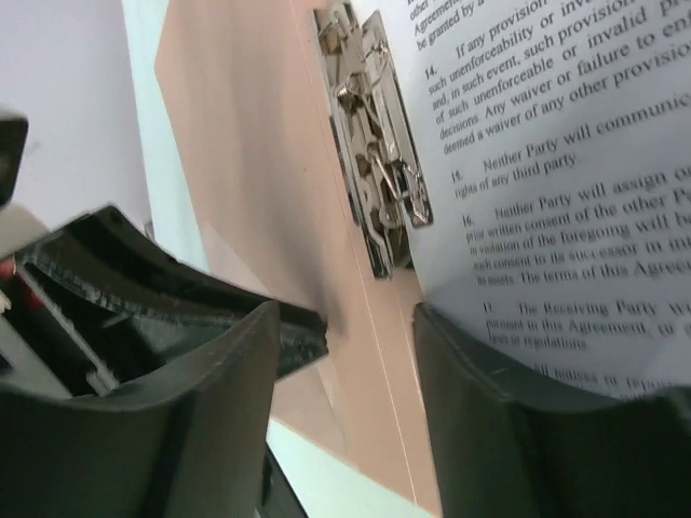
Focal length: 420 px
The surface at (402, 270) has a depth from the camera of 16 cm.
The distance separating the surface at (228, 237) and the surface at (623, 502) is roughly 30 cm.
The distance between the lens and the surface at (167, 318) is 17 cm.
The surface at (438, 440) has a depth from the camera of 11 cm.
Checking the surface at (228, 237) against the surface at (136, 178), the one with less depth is the surface at (228, 237).
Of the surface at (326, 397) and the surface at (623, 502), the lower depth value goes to the surface at (623, 502).
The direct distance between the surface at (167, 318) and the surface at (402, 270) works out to 10 cm.
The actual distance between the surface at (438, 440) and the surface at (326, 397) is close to 14 cm.
